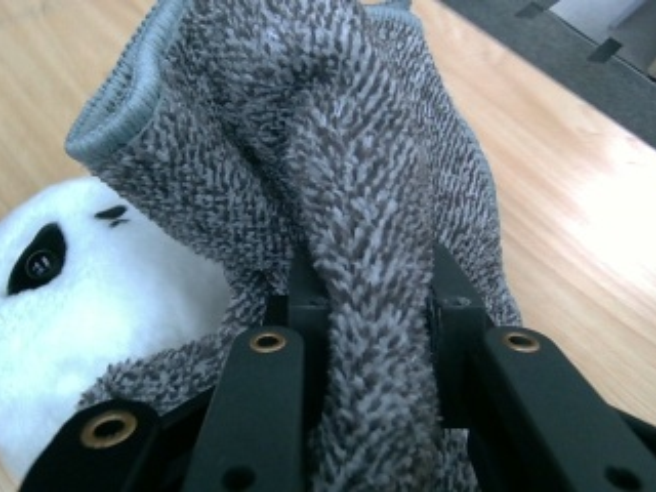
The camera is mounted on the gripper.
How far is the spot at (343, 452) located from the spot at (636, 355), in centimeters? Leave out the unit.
24.1
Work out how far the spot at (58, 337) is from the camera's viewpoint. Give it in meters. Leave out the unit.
0.123
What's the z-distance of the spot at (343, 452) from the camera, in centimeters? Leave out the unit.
7.1
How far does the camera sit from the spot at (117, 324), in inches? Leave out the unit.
4.3
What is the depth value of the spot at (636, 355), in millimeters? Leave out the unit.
242
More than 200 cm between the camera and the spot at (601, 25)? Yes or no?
No
